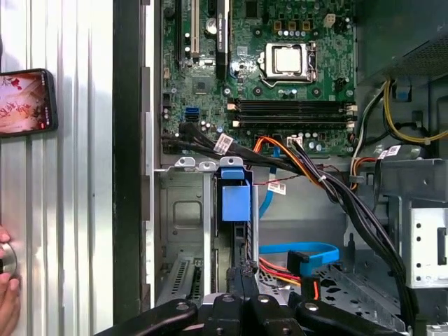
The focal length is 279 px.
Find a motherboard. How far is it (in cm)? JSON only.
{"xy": [280, 84], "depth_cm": 34.8}
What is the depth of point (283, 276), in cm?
24.4
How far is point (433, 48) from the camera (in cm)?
25.4
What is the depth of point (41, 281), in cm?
35.6
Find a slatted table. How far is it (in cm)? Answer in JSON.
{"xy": [76, 210], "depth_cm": 35.7}
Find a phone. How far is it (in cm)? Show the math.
Location: (25, 101)
Endpoints: (22, 70), (30, 133)
Span in the image = √((30 - 22)² + (133 - 70)²) = 64 px
Physical span ≈ 8.0 cm
Distance = focal length · physical span / span in the image = 279 · 8.0 / 64 = 34.9 cm
